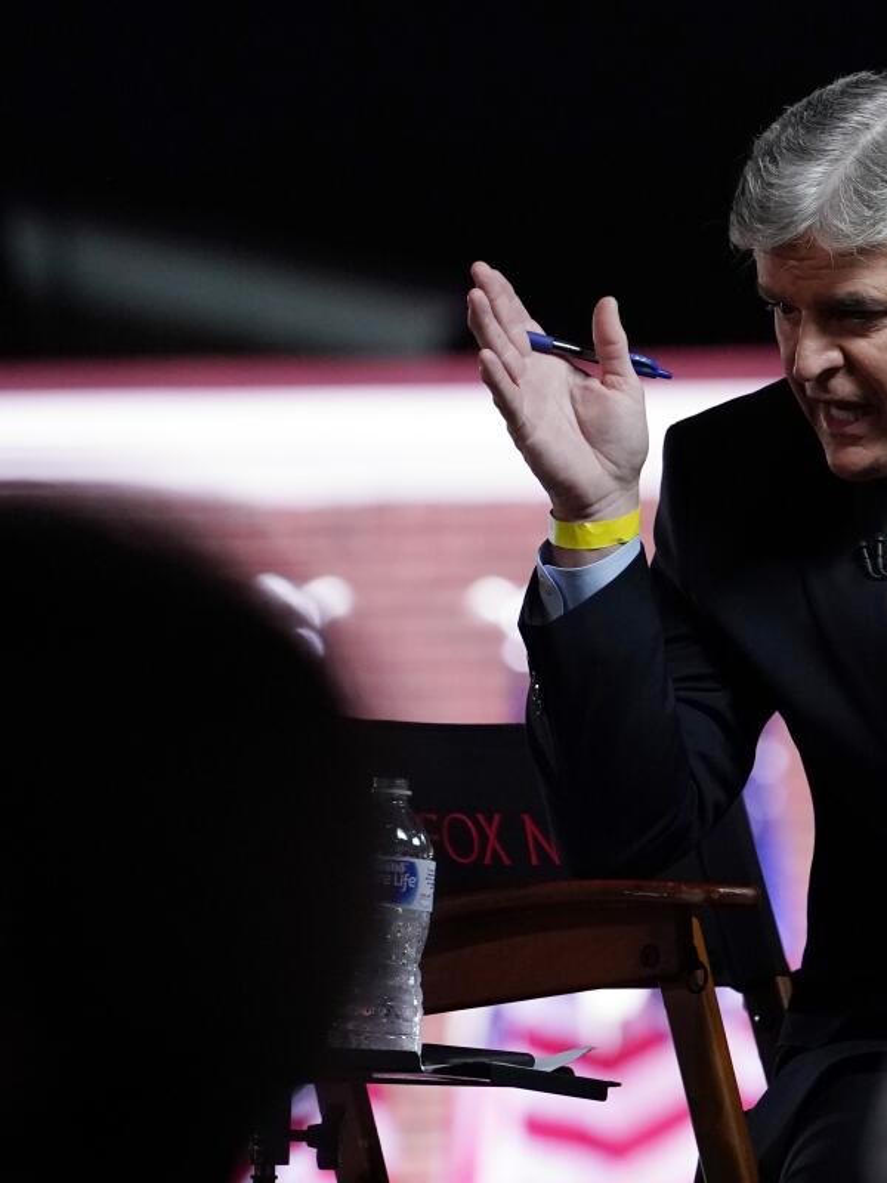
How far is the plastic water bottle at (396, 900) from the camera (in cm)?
1085.6
